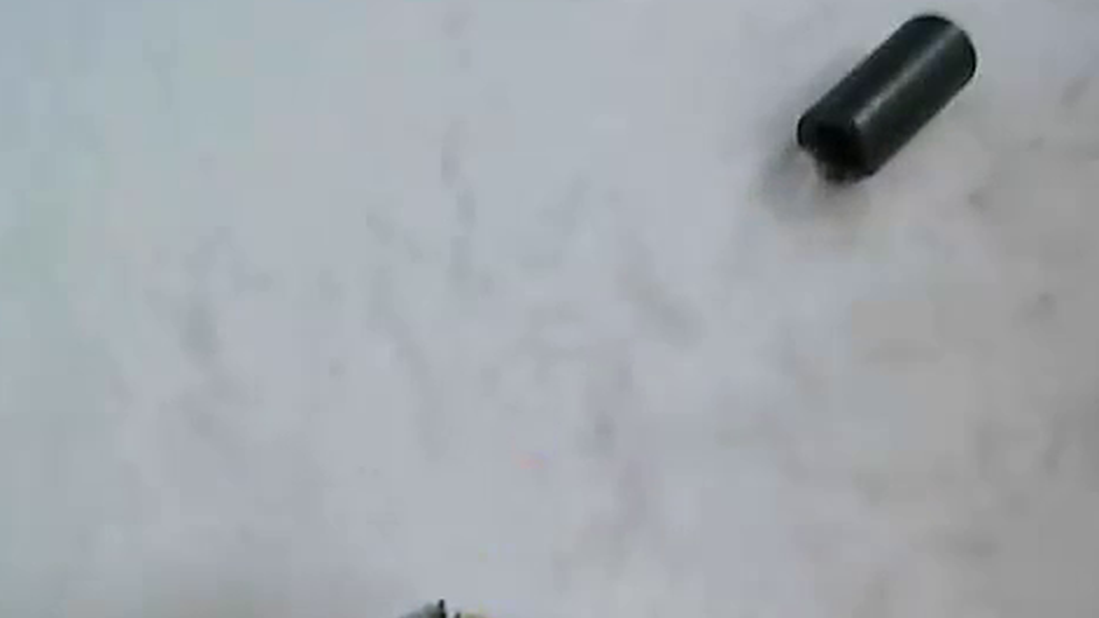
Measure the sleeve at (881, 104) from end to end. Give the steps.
Actual span: about 3.6 cm
Edges: (818, 162), (963, 30)
Span in the image = sqrt((963 - 818)^2 + (162 - 30)^2) = 196 px
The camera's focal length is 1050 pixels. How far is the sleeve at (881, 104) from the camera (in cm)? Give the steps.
Distance = focal length * actual span / span in the image = 1050 * 3.6 / 196 = 19.3 cm
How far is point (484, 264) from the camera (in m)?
0.201
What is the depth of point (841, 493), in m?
0.179
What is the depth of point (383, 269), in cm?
20.1
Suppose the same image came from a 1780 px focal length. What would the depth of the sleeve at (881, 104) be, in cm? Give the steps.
Distance = focal length * actual span / span in the image = 1780 * 3.6 / 196 = 32.7 cm
